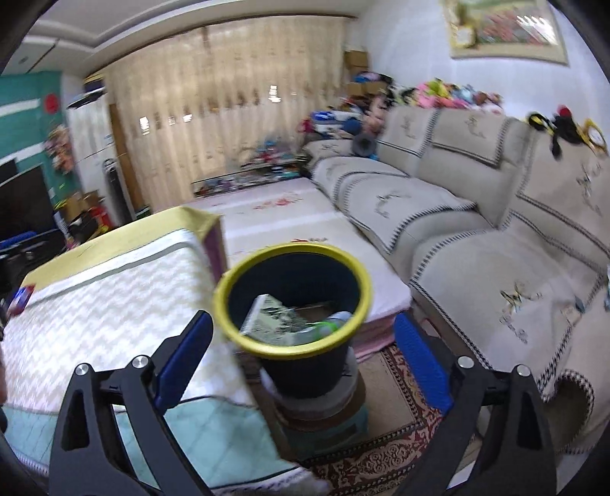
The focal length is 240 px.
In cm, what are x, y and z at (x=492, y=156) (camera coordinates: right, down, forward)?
(97.7, -48.6, 84.1)

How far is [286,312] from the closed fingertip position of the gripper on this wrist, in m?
0.231

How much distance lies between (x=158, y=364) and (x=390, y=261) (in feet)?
3.439

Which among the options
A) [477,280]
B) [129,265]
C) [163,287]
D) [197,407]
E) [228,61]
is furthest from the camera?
[228,61]

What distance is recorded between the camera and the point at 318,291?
43.8 centimetres

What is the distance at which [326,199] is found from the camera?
186.1cm

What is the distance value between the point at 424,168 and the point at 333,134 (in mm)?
1015

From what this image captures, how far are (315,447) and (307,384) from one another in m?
0.363

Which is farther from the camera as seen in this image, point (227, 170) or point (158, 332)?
point (227, 170)

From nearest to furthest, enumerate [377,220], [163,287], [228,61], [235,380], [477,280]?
1. [235,380]
2. [163,287]
3. [477,280]
4. [377,220]
5. [228,61]

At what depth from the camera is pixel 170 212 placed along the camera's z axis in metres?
0.472

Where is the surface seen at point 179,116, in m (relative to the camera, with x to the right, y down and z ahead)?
(-1.462, -1.587, 2.171)

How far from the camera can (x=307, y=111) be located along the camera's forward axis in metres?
2.476

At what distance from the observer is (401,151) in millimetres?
1600

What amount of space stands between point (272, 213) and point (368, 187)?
30.91 inches

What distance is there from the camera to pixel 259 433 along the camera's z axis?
0.542ft

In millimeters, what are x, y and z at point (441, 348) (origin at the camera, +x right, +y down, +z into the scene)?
(56, 40, 77)

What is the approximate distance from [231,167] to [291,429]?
279.7 centimetres

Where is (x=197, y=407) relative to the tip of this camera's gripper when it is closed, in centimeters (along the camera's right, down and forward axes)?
(-8.9, 9.5, 2.0)

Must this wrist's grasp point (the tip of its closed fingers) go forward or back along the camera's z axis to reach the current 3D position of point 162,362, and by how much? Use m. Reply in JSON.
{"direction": "back", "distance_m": 0.060}

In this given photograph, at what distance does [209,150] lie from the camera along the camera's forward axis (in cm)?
255.1

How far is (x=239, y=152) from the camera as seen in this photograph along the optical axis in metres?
2.649

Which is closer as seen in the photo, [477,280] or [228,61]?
[477,280]

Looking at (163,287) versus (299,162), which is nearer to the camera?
(163,287)

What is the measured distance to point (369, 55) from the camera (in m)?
2.002

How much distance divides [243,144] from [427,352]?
2.968 metres

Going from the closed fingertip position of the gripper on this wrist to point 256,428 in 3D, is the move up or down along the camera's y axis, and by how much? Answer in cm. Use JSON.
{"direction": "down", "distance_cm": 12.6}
